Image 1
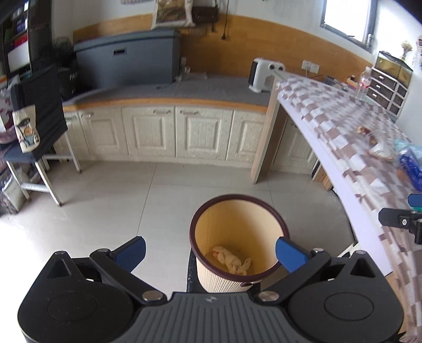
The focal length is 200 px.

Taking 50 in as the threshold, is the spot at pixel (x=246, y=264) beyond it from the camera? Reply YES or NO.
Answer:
NO
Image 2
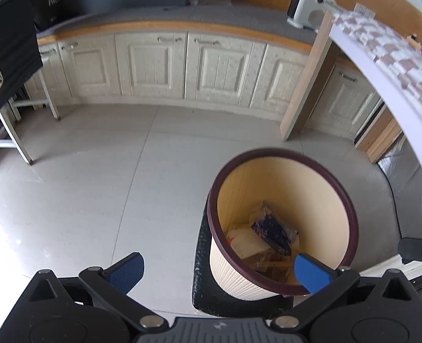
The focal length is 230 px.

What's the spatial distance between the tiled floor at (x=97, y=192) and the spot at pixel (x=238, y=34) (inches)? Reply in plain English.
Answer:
A string stretched from the tiled floor at (x=97, y=192) to the spot at pixel (x=238, y=34) would measure 34.9 in.
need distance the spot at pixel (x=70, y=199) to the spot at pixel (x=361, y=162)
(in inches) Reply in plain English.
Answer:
distance from the spot at pixel (x=70, y=199) to the spot at pixel (x=361, y=162) is roughly 60.8 in
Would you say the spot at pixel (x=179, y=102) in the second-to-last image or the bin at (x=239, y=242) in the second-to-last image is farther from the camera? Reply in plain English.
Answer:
Given the spot at pixel (x=179, y=102) in the second-to-last image and the bin at (x=239, y=242) in the second-to-last image, the farther one from the lens is the spot at pixel (x=179, y=102) in the second-to-last image.
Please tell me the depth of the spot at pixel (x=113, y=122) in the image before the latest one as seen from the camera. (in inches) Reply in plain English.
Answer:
Relative to the camera, the spot at pixel (x=113, y=122) in the image before the latest one sits at a depth of 44.3 in.
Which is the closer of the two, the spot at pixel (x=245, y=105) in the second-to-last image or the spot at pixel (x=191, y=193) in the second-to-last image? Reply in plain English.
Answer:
From the camera's viewpoint, the closer of the spot at pixel (x=245, y=105) in the second-to-last image and the spot at pixel (x=191, y=193) in the second-to-last image is the spot at pixel (x=245, y=105) in the second-to-last image.
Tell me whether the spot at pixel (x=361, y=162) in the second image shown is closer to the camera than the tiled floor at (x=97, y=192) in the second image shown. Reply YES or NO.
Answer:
NO
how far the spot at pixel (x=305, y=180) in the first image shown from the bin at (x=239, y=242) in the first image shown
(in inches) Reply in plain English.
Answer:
Measured in 3D, the distance from the spot at pixel (x=305, y=180) in the first image shown to the bin at (x=239, y=242) in the first image shown is 39.7 in.
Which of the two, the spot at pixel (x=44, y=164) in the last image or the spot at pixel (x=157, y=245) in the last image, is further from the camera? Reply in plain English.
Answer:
Between the spot at pixel (x=44, y=164) in the last image and the spot at pixel (x=157, y=245) in the last image, the one lying at greater depth is the spot at pixel (x=44, y=164) in the last image.
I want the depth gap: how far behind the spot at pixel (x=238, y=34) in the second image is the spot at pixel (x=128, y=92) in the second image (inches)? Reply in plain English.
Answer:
How much farther the spot at pixel (x=128, y=92) in the second image is than the spot at pixel (x=238, y=34) in the second image from the camera: 12.0 in.
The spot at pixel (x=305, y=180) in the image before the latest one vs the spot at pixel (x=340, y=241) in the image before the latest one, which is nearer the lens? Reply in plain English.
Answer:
Looking at the spot at pixel (x=305, y=180) in the image before the latest one and the spot at pixel (x=340, y=241) in the image before the latest one, what sits nearer the lens is the spot at pixel (x=340, y=241) in the image before the latest one.
